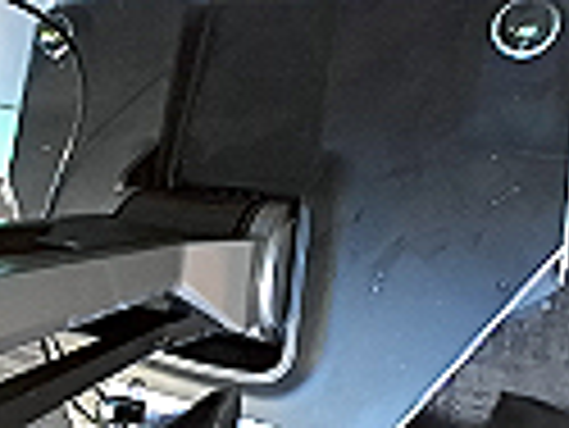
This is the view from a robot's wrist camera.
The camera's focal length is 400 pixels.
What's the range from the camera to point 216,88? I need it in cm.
48.4 centimeters
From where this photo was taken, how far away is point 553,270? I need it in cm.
33.5 centimeters
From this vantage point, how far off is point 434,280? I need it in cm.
35.9 centimeters
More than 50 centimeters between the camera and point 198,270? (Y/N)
N
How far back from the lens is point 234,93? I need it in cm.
47.5 centimeters
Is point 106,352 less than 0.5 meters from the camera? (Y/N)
Y
